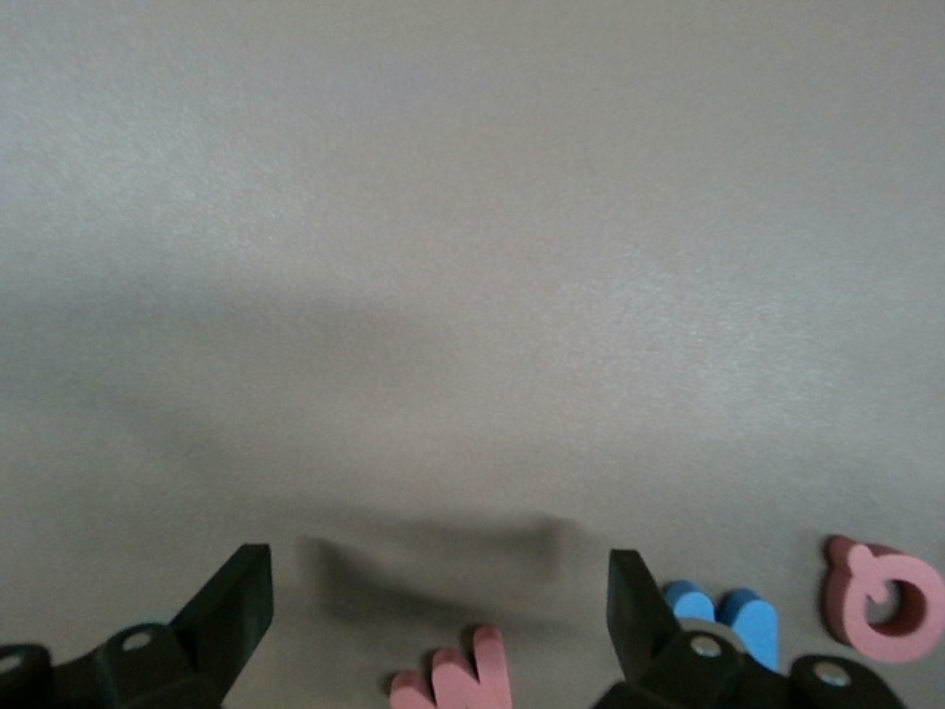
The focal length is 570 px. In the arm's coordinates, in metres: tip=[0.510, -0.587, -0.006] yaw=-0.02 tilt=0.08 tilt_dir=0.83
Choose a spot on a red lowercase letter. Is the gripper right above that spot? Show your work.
Red lowercase letter: pixel (458, 674)
Going straight down, the gripper lands at: (441, 573)
Gap right in the picture ≈ 0.004 m
Gap up in the picture ≈ -0.027 m
Picture right, in the arm's axes = (cos(yaw), sin(yaw)) = (cos(-0.02), sin(-0.02)) = (1.000, -0.020)
Picture up, in the arm's axes = (-sin(yaw), cos(yaw)) = (0.020, 1.000)
Move = gap right · picture right + gap up · picture up = 0.004 · (1.000, -0.020) + (-0.027) · (0.020, 1.000) = (0.003, -0.027) m
Goal = tip + move = (0.510, -0.587) + (0.003, -0.027) = (0.513, -0.614) m
Length of the move = √(0.003² + (-0.027)²) = 0.027 m
Lined up (within 0.02 m)? 0.027 ≥ 0.02, so no
